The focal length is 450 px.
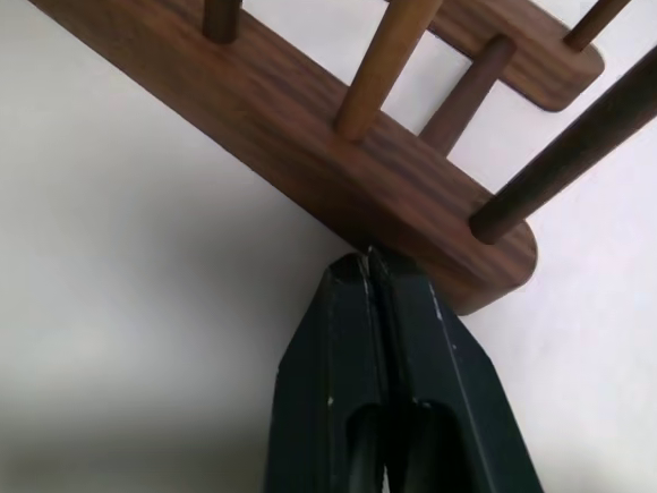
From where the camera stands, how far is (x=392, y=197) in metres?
0.10

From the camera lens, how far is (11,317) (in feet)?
0.27

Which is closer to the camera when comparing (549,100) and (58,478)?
(58,478)

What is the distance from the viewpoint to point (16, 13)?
111 mm

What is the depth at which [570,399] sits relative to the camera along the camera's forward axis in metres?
0.11

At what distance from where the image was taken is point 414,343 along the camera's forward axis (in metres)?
0.06

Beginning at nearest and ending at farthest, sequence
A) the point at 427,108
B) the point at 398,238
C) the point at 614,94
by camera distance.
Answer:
1. the point at 614,94
2. the point at 398,238
3. the point at 427,108

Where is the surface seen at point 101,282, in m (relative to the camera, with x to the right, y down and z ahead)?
(-0.046, 0.007, 0.090)

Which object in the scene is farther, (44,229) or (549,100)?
(549,100)

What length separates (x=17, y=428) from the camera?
7.7 centimetres

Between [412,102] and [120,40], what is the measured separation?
90 millimetres

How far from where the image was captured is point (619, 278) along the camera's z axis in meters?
0.13

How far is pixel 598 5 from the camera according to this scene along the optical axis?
0.16m

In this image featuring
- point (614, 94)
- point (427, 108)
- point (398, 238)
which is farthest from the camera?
point (427, 108)

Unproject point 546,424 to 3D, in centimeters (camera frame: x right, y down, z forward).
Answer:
(4.9, 4.0, 10.2)

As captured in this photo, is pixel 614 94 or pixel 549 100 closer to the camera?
pixel 614 94

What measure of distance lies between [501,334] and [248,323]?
61 mm

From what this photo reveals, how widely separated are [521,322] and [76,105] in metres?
0.12

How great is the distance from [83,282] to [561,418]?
0.11 metres

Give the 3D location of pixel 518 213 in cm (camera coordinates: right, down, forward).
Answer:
(3.8, -0.7, 8.9)

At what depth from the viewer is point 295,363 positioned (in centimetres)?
6.6

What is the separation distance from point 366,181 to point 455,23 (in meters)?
0.11

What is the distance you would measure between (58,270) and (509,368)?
0.331 ft
